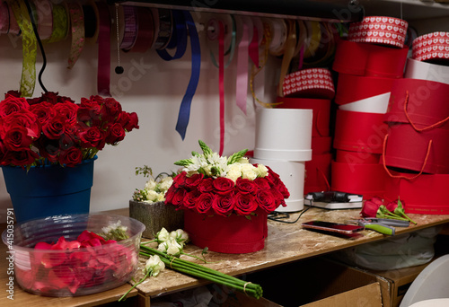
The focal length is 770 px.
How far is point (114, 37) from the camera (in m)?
2.098
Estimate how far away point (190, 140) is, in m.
2.316
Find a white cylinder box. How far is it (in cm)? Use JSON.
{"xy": [289, 180], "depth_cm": 218.1}
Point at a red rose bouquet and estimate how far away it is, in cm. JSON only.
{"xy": [225, 185], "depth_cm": 179.8}
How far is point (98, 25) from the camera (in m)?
2.016
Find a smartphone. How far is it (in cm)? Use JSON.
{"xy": [332, 227], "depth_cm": 201.5}
